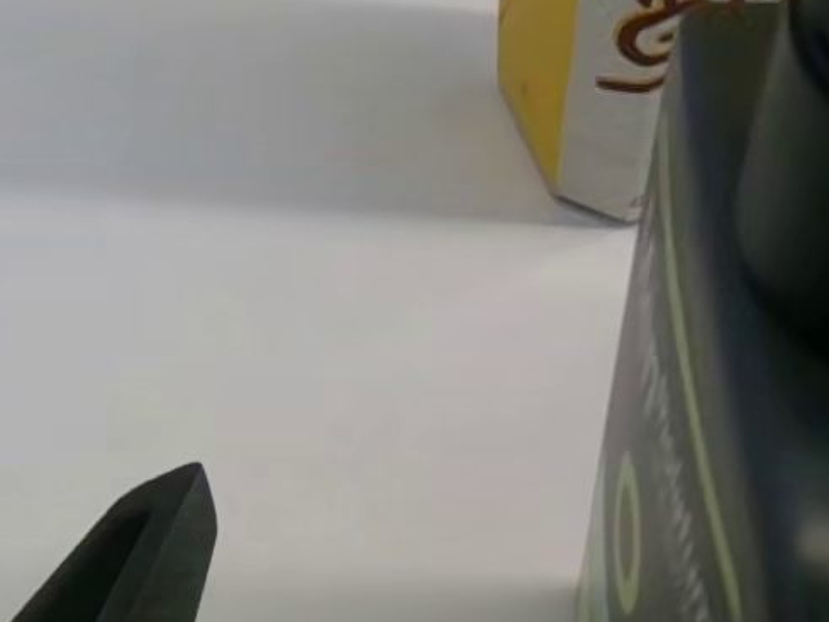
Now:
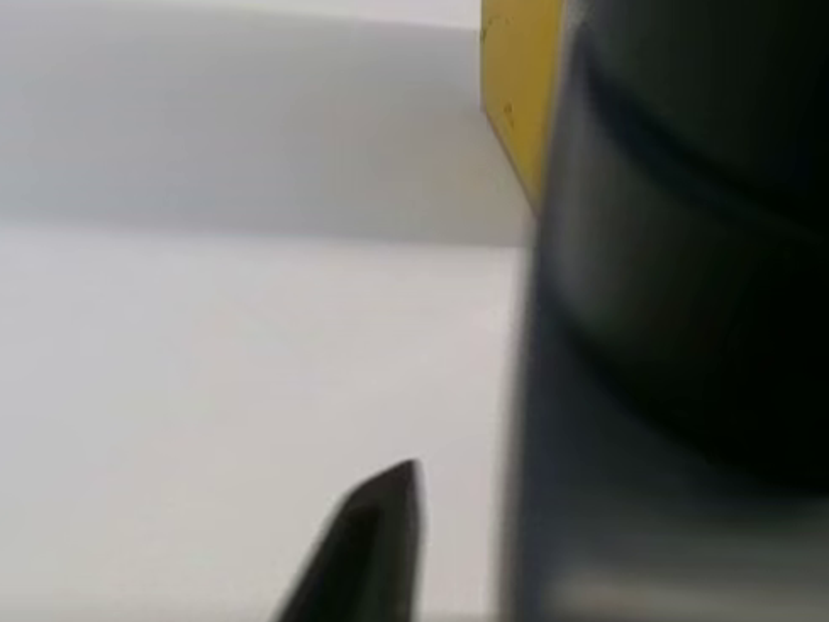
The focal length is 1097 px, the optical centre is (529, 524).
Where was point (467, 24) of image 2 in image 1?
[485, 7]
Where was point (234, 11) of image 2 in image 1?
out of view
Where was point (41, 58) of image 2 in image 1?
[71, 35]
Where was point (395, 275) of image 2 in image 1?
[414, 249]
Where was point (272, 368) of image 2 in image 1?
[294, 336]
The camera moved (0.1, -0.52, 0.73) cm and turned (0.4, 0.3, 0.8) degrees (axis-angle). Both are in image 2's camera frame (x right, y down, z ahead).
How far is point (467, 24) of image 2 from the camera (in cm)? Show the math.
Match in image 1: (485, 7)
Lens distortion: small
With the camera's turn undone = (485, 7) rotated by (-0.4, -0.3, -0.8) degrees = (472, 17)
Shift in y = 17 - 24 = -7 px, too small to triangulate
Depth by eye ~ 27.8 cm
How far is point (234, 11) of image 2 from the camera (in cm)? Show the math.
Match in image 1: out of view, so can't triangulate
Depth by eye ~ 27.2 cm
